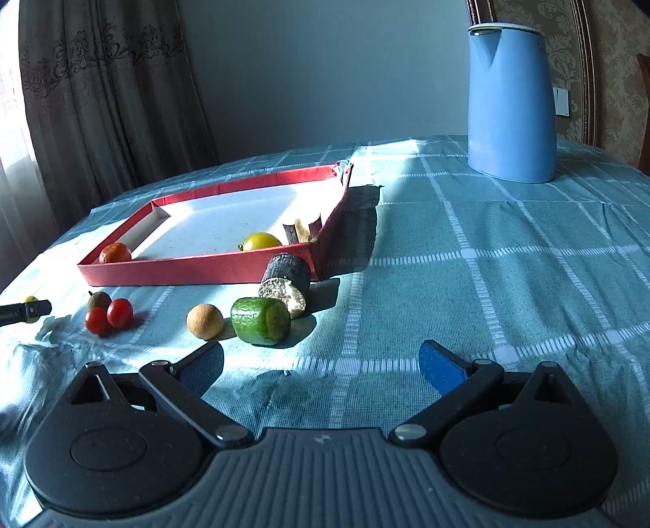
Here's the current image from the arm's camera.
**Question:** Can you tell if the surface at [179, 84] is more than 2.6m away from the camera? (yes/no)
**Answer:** no

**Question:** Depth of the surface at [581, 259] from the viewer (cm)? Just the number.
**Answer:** 19.5

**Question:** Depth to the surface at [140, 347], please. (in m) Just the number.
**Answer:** 0.202

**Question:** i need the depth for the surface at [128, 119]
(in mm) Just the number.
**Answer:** 915

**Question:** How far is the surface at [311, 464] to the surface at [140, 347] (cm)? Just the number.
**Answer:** 20.9

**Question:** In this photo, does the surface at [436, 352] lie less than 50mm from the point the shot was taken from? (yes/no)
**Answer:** no

